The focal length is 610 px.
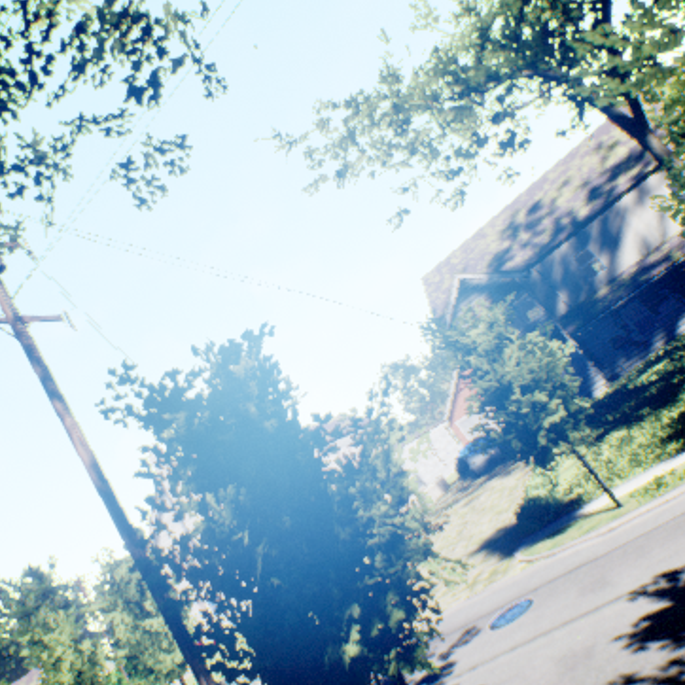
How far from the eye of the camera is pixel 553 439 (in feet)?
54.2

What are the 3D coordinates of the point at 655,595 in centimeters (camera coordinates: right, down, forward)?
(486, 398, 1037)

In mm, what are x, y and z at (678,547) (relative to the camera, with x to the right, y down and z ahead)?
(5831, 3611, 11618)

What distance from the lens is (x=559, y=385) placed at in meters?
16.4

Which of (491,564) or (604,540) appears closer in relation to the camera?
(604,540)

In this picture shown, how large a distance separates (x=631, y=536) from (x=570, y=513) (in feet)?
15.6

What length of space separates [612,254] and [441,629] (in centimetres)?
2190

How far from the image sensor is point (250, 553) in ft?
20.9

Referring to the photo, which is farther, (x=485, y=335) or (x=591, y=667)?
(x=485, y=335)

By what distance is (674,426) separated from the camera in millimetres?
19337

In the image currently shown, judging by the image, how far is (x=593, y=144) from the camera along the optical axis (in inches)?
1375

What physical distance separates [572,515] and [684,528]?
5.96 metres

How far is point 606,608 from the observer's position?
11031 millimetres

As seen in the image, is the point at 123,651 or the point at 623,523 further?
the point at 123,651

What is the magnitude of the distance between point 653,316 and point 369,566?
27.7 m

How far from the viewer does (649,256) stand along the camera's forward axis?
1193 inches

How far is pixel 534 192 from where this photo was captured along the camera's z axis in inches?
1439

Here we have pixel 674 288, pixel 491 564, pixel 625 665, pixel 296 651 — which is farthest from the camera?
pixel 674 288

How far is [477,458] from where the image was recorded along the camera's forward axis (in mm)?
35036

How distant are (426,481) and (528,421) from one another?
29.1m

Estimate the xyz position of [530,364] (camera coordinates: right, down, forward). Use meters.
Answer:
(4.69, 0.53, 16.23)

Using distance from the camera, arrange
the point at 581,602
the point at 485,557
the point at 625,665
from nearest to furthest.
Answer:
1. the point at 625,665
2. the point at 581,602
3. the point at 485,557

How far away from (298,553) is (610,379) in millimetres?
28763
